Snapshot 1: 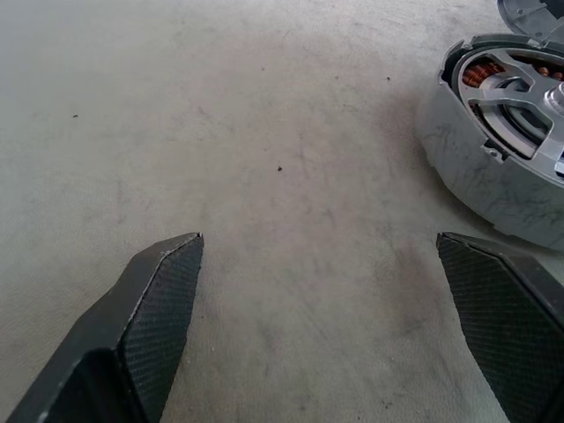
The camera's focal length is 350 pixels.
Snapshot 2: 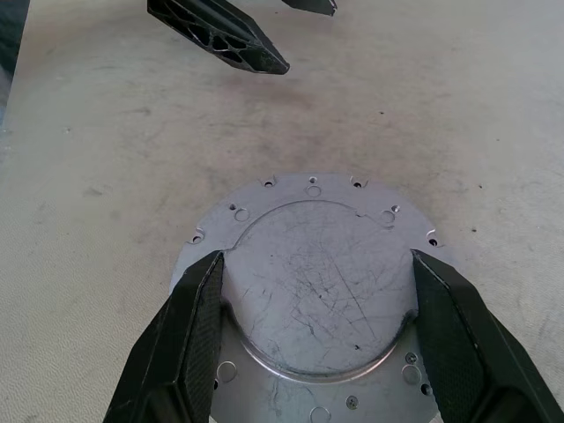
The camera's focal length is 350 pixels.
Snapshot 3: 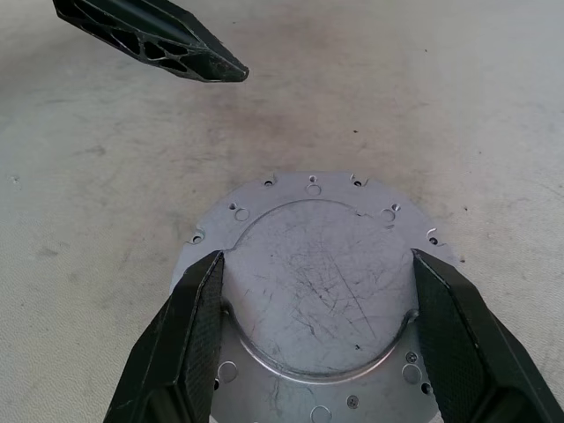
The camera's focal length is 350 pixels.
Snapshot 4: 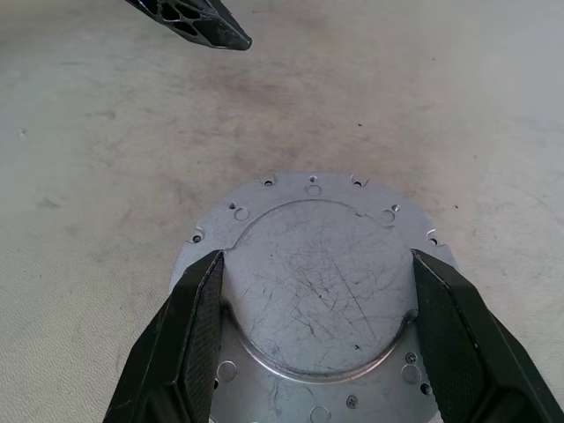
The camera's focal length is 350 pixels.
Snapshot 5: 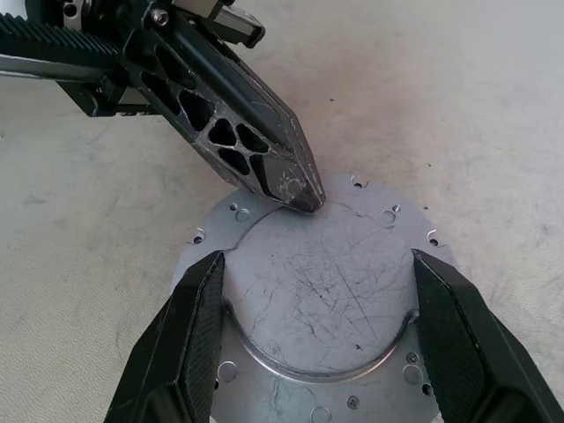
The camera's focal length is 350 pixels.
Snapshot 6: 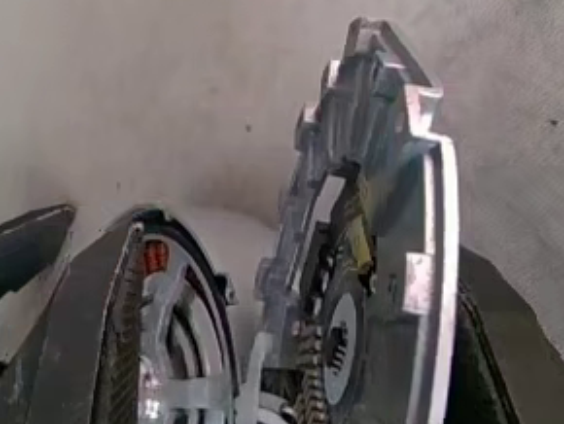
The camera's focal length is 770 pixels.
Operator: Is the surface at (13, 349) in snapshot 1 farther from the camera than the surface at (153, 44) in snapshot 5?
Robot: no
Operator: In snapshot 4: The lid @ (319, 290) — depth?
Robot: 9.8 cm
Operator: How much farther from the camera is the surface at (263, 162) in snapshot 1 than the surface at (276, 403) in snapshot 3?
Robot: 2.2 cm
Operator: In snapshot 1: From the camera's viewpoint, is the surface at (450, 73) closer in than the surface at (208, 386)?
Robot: no
